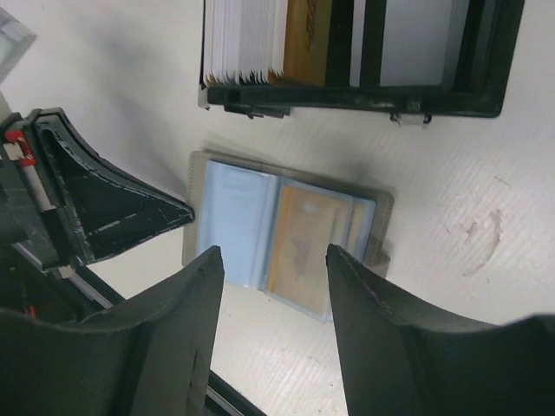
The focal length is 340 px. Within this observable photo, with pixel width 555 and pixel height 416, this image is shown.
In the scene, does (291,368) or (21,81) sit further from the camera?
(21,81)

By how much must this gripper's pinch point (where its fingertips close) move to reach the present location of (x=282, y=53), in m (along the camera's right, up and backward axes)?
(0.004, 0.105, -0.037)

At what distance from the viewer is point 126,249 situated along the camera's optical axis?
0.248 m

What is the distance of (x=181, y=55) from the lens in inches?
10.80

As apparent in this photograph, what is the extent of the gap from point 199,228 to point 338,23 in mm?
184

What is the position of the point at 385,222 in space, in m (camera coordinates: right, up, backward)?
(0.077, -0.008, -0.242)

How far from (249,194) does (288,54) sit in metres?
0.108

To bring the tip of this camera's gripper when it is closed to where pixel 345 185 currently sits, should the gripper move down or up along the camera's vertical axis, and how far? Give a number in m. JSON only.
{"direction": "up", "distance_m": 0.037}

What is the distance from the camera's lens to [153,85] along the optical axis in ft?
0.950

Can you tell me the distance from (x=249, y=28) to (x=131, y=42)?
155 mm

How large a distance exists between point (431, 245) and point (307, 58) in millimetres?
150

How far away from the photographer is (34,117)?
0.620 ft

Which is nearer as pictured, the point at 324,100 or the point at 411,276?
the point at 324,100

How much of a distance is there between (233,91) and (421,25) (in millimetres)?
118

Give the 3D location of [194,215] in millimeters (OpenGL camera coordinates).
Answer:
(-71, -4, -287)

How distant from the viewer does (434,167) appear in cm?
22.4

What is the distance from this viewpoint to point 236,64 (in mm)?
197

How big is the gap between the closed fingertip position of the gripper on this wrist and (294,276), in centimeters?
11.0

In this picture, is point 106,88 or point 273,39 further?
point 106,88

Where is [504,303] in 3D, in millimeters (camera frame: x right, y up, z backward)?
(152, -62, -223)

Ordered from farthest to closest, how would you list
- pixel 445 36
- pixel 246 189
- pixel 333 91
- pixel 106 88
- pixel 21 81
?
pixel 21 81 → pixel 106 88 → pixel 246 189 → pixel 445 36 → pixel 333 91

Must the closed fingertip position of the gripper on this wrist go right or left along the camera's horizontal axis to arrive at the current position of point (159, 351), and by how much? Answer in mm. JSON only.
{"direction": "left", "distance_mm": 23}

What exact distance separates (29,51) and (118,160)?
15.0 cm

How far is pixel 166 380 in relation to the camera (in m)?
0.074

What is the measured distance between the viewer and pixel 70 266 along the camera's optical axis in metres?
0.216

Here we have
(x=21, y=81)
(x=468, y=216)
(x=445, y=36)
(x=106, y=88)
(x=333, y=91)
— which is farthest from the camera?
(x=21, y=81)

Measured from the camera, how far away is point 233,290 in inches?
11.62
